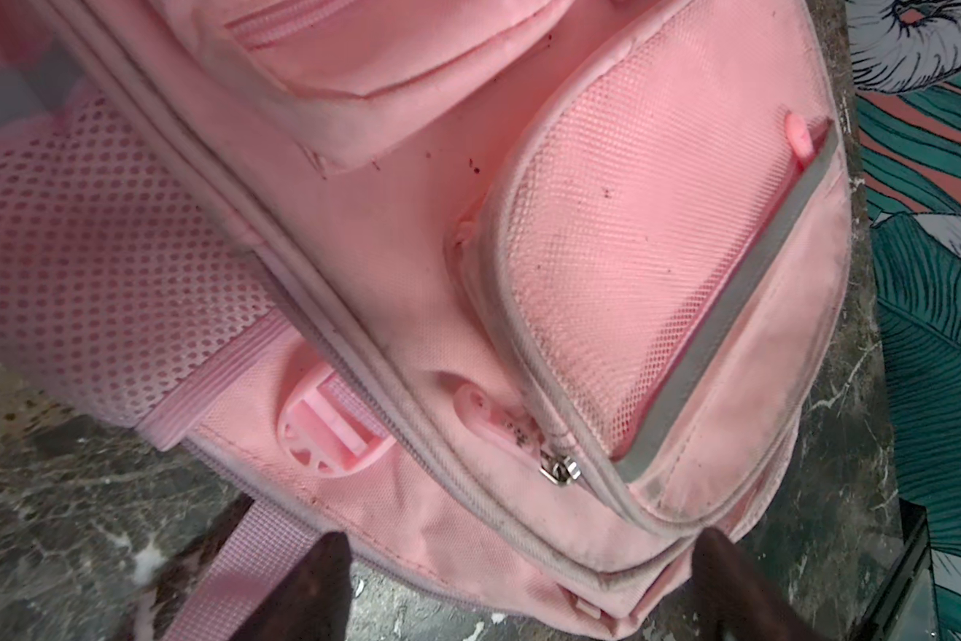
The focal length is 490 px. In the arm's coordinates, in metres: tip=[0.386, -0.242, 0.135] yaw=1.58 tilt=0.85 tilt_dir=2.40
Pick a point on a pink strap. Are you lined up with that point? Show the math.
Pink strap: pixel (271, 540)
Going straight down, the gripper lands at: (359, 471)
Offset right in the picture ≈ -0.018 m
Offset up in the picture ≈ -0.024 m
Picture right, in the arm's axes = (cos(yaw), sin(yaw)) = (cos(1.58), sin(1.58)) = (-0.009, 1.000)
Picture up, in the arm's axes = (-sin(yaw), cos(yaw)) = (-1.000, -0.009)
Move = offset right × picture right + offset up × picture up = -0.018 × (-0.009, 1.000) + (-0.024) × (-1.000, -0.009) = (0.024, -0.018) m
Target = tip + move = (0.386, -0.242) + (0.024, -0.018) = (0.410, -0.260) m
Distance to move = √(0.024² + (-0.018)²) = 0.030 m
Lined up (within 0.02 m)? 0.030 ≥ 0.02, so no
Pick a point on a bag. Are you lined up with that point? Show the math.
Bag: pixel (470, 79)
Going straight down, the gripper lands at: (359, 471)
Offset right in the picture ≈ 0.006 m
Offset up in the picture ≈ 0.102 m
Picture right, in the arm's axes = (cos(yaw), sin(yaw)) = (cos(1.58), sin(1.58)) = (-0.009, 1.000)
Picture up, in the arm's axes = (-sin(yaw), cos(yaw)) = (-1.000, -0.009)
Move = offset right × picture right + offset up × picture up = 0.006 × (-0.009, 1.000) + 0.102 × (-1.000, -0.009) = (-0.102, 0.005) m
Target = tip + move = (0.386, -0.242) + (-0.102, 0.005) = (0.284, -0.237) m
Distance to move = √((-0.102)² + 0.005²) = 0.102 m
Lined up (within 0.02 m)? 0.102 ≥ 0.02, so no
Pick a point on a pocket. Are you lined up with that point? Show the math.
Pocket: pixel (655, 255)
Going straight down, the gripper lands at: (359, 471)
Offset right in the picture ≈ 0.077 m
Offset up in the picture ≈ 0.064 m
Picture right, in the arm's axes = (cos(yaw), sin(yaw)) = (cos(1.58), sin(1.58)) = (-0.009, 1.000)
Picture up, in the arm's axes = (-sin(yaw), cos(yaw)) = (-1.000, -0.009)
Move = offset right × picture right + offset up × picture up = 0.077 × (-0.009, 1.000) + 0.064 × (-1.000, -0.009) = (-0.065, 0.076) m
Target = tip + move = (0.386, -0.242) + (-0.065, 0.076) = (0.321, -0.166) m
Distance to move = √((-0.065)² + 0.076²) = 0.100 m
Lined up (within 0.02 m)? 0.100 ≥ 0.02, so no
